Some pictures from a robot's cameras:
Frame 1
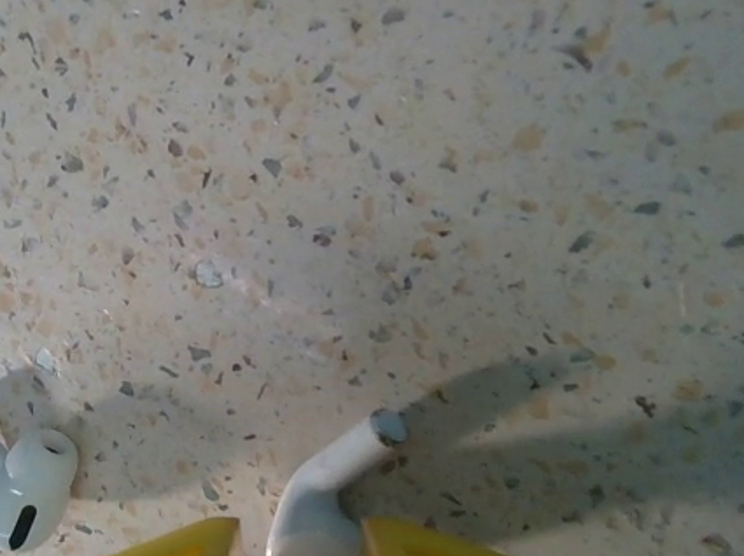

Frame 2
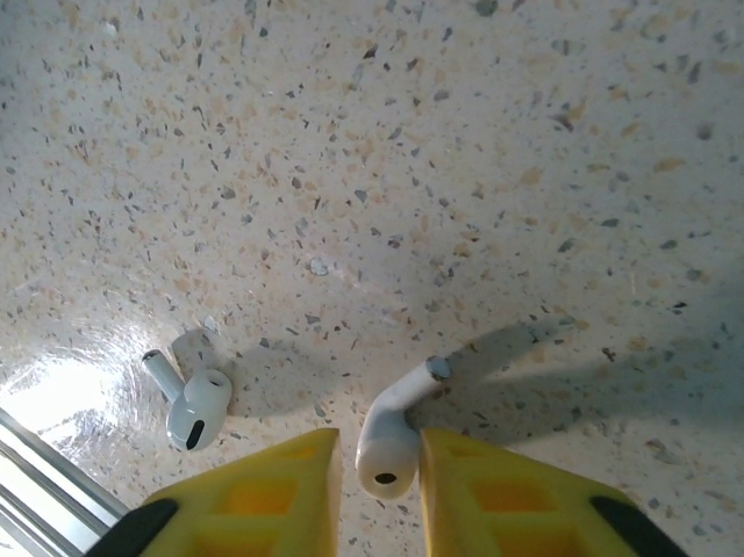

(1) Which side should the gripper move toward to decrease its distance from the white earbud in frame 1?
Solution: left
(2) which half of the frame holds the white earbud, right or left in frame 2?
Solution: left
